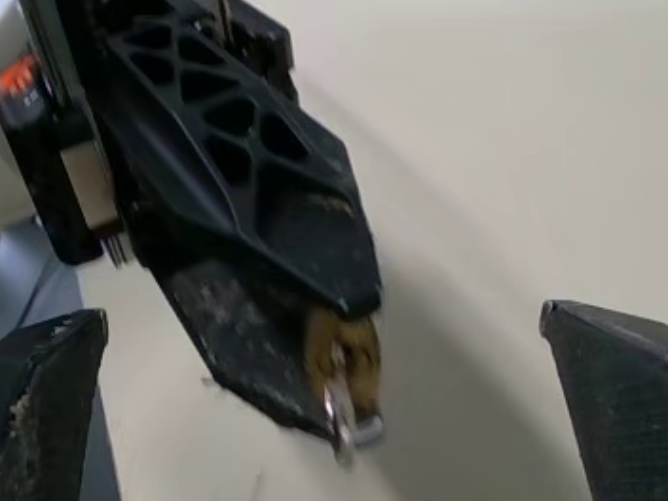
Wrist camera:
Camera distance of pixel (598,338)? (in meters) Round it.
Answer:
about 0.09 meters
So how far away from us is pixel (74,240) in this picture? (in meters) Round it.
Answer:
about 0.16 meters
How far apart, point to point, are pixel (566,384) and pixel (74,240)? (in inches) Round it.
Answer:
about 4 inches
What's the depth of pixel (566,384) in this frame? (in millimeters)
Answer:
about 101 millimeters
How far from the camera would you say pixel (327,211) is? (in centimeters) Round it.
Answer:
about 11 centimeters
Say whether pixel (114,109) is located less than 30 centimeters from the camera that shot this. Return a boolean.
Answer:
true
